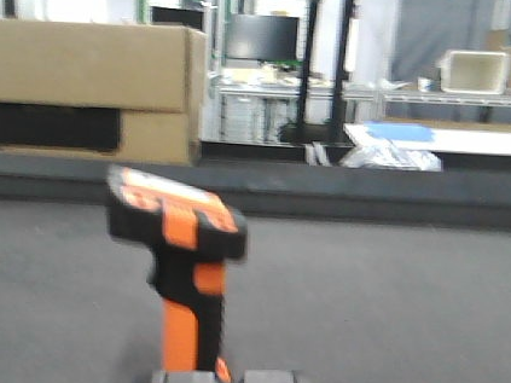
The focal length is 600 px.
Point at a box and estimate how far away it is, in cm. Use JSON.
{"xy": [92, 91], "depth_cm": 100.2}
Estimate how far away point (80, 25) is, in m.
0.968
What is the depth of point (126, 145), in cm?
103.7
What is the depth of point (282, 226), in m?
0.944
